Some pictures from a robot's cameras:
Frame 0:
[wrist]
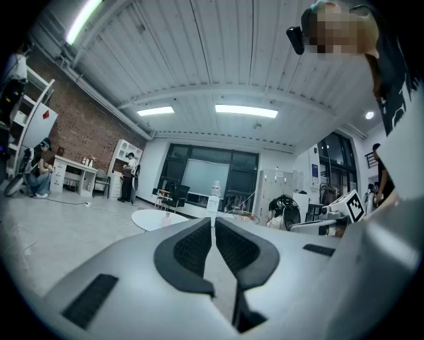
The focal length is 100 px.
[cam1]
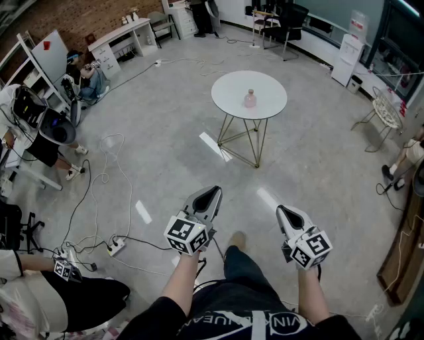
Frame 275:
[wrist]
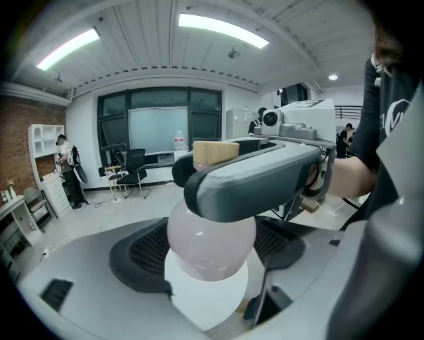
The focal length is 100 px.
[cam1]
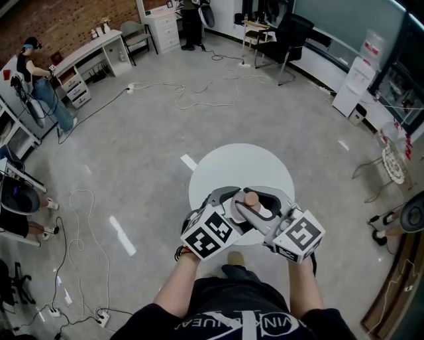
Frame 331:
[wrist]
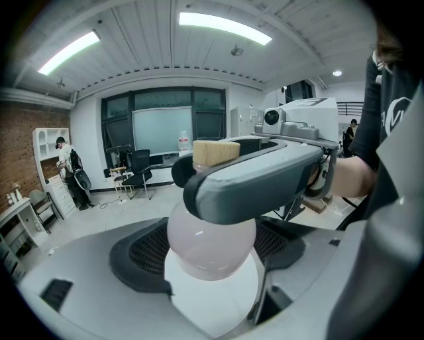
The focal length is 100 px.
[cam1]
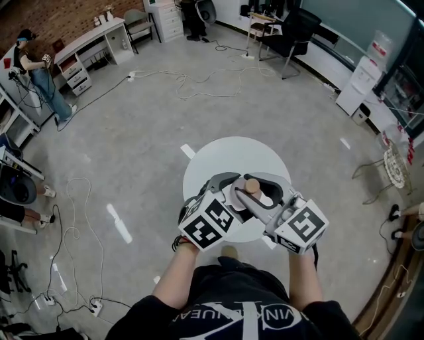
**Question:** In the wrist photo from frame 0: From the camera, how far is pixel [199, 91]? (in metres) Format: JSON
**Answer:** {"value_m": 1.58}

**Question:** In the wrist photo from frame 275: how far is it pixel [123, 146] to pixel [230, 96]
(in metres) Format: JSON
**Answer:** {"value_m": 3.11}

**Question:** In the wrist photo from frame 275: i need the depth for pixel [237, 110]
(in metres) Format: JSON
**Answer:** {"value_m": 2.08}

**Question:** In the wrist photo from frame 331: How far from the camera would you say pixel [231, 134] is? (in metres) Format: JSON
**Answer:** {"value_m": 2.49}

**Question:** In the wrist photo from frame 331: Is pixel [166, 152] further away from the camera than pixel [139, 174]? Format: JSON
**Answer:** {"value": true}

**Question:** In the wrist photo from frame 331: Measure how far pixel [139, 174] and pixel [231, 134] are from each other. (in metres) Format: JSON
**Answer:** {"value_m": 2.35}

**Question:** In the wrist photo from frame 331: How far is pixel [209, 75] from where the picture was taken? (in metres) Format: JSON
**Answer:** {"value_m": 1.91}

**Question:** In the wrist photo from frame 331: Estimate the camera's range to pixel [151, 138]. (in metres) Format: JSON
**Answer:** {"value_m": 2.31}

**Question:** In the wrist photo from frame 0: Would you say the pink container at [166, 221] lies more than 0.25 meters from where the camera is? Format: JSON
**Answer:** {"value": true}

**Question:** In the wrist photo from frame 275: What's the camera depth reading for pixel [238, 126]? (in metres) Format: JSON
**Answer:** {"value_m": 2.19}

